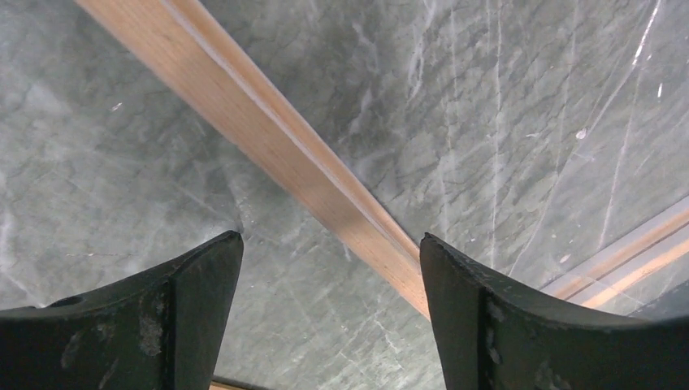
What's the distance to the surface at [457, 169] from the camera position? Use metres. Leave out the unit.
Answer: 0.166
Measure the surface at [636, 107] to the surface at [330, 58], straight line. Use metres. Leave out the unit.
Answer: 0.159
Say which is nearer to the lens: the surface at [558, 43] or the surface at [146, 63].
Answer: surface at [146, 63]
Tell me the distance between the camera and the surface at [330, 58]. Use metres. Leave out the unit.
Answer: 0.124
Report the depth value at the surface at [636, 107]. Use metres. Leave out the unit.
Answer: 0.173
